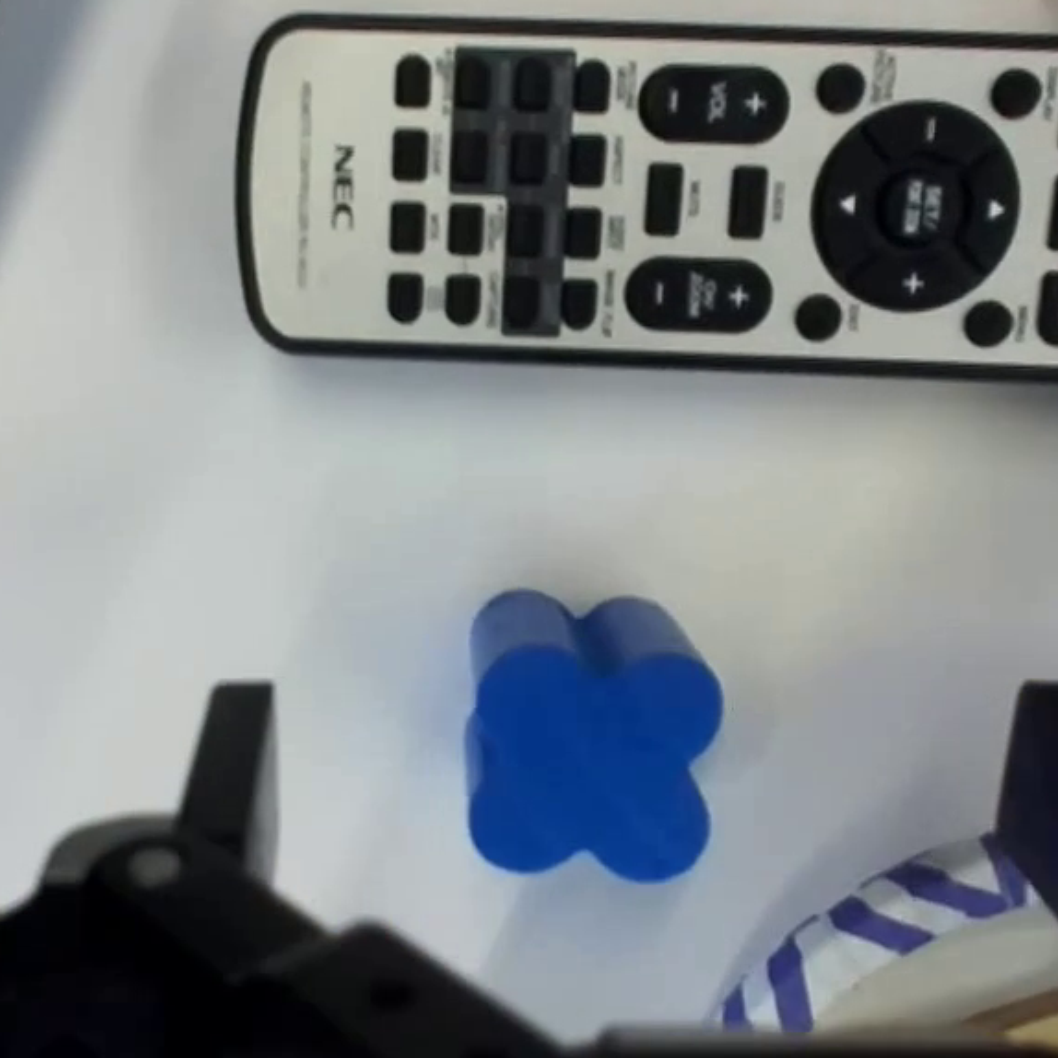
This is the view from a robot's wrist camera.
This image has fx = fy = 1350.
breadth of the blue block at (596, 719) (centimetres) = 3
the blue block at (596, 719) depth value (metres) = 0.20
